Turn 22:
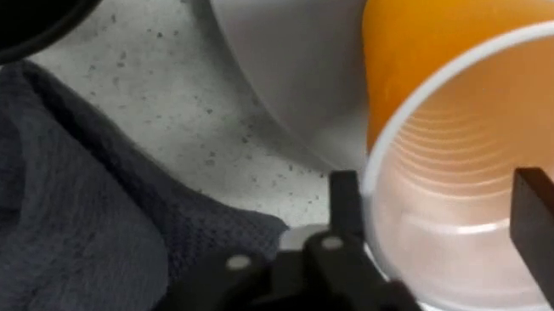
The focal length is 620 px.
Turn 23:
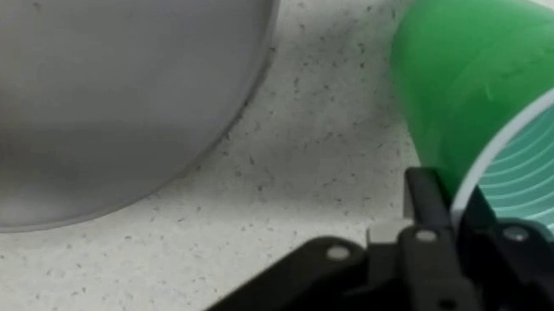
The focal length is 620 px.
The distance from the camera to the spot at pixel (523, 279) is 10.8 cm.
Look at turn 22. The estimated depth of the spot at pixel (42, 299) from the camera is 24.7 cm.
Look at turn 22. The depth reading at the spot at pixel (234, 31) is 24.5 cm.
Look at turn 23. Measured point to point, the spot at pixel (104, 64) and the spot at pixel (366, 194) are 13.7 cm apart.
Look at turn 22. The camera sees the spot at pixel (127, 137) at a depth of 27.6 cm.
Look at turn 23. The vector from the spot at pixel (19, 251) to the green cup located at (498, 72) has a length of 26.5 cm.
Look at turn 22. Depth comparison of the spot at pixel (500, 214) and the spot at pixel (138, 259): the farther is the spot at pixel (138, 259).
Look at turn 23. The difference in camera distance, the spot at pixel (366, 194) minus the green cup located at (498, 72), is 15.6 cm.
